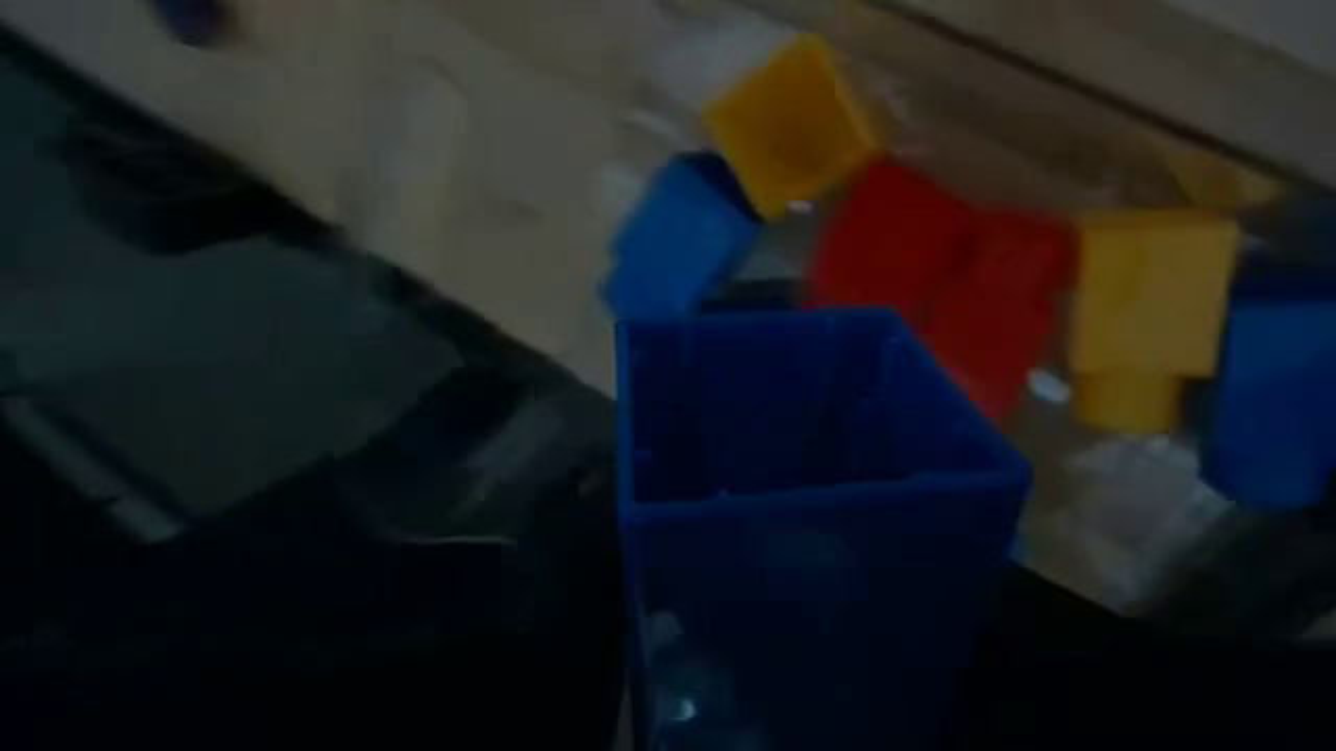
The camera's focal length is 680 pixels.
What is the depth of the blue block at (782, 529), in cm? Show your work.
Real size ≈ 3.5 cm
Edge pixels: (623, 529), (1013, 529)
Size in pixels = 1013 - 623 = 390 px
Distance = focal length · real size / size in pixels = 680 · 3.5 / 390 = 6.1 cm
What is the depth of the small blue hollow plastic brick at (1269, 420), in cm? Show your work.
Real size ≈ 6.2 cm
Edge pixels: (1269, 272), (1269, 507)
Size in pixels = 507 - 272 = 235 px
Distance = focal length · real size / size in pixels = 680 · 6.2 / 235 = 17.9 cm
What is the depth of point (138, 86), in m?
0.325
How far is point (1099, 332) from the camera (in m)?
0.175
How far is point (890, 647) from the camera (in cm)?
6.8
